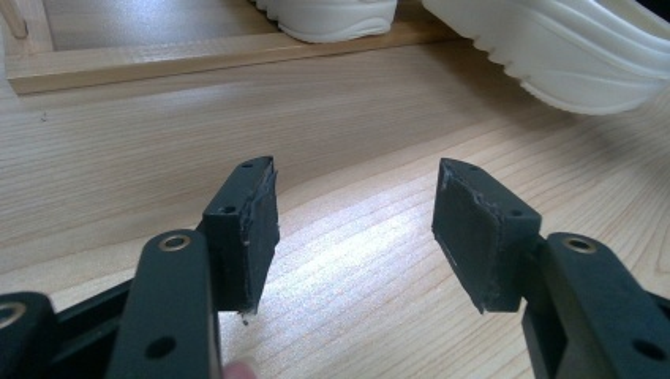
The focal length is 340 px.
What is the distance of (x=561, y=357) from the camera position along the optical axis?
0.062 meters

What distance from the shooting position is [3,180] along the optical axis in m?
0.141

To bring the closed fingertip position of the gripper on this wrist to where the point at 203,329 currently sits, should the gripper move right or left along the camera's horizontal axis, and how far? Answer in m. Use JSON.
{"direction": "left", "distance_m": 0.025}

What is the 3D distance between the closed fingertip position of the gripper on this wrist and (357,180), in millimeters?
76

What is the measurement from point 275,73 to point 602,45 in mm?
189

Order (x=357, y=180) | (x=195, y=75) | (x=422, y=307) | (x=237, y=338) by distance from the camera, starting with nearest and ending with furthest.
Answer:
(x=237, y=338)
(x=422, y=307)
(x=357, y=180)
(x=195, y=75)

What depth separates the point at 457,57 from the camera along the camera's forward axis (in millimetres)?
298

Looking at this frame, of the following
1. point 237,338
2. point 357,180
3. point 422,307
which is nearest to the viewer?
point 237,338

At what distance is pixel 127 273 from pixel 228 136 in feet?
0.274

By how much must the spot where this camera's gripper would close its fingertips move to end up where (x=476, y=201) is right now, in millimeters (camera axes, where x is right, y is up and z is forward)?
(32, -8, -20)

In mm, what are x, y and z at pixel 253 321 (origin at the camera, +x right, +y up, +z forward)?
(-31, -49, 129)

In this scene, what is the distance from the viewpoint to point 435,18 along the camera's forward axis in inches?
12.21

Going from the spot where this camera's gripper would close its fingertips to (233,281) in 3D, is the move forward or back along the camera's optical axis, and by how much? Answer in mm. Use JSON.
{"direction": "back", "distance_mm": 28}

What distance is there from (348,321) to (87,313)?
0.307 feet

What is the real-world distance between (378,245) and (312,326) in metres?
0.049

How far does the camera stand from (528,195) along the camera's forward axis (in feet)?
0.679

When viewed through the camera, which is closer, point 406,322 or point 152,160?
point 406,322

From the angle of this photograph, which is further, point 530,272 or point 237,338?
point 237,338

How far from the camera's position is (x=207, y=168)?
16.7 cm

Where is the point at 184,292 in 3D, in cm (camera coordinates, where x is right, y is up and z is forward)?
(-2.6, -1.8, 5.9)

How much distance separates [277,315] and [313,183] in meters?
0.068

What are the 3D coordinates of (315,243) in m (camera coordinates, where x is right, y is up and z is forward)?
(-0.009, -0.024, 0.155)

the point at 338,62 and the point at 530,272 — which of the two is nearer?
the point at 530,272

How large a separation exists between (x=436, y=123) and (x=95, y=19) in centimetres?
22.7

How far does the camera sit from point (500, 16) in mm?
217

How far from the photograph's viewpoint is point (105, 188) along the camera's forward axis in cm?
14.8

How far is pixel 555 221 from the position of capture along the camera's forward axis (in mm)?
198
